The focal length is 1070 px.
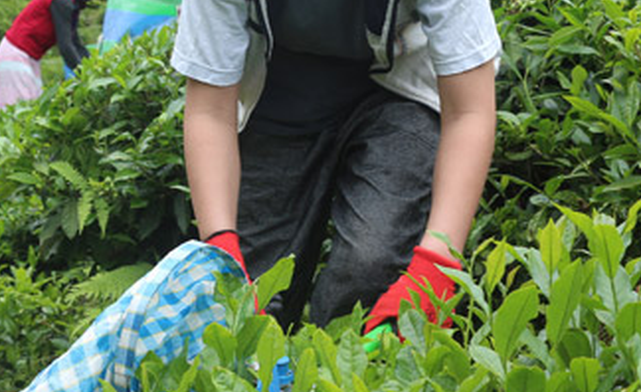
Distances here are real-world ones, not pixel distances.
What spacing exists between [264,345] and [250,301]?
203mm

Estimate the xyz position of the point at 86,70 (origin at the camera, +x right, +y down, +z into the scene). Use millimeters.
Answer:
(-849, -455, 3788)

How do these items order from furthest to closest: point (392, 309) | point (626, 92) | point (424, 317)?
point (626, 92) → point (392, 309) → point (424, 317)

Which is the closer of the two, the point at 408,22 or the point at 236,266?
the point at 236,266

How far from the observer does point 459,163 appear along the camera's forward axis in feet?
8.64

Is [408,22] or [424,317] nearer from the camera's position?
[424,317]

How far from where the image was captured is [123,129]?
3.65m

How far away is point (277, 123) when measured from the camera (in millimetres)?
3103

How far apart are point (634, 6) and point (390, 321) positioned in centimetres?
124

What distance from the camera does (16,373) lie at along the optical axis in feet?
11.3

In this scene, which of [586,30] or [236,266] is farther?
[586,30]

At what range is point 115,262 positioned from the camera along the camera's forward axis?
3692mm

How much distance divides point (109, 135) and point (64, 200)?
27cm

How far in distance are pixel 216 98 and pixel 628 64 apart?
1.06m

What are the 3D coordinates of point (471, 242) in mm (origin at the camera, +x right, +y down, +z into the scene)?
(407, 125, 3004)

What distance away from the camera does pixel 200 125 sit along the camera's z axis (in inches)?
109

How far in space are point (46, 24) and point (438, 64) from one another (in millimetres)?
5639

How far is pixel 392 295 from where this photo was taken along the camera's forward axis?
245 centimetres

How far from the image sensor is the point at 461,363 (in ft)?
5.47

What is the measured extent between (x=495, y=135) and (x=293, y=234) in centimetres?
63

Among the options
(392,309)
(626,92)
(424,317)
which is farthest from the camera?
(626,92)

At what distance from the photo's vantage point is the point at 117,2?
5.86m

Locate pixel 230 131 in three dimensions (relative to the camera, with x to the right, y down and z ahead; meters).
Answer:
(-0.24, -0.17, 2.80)
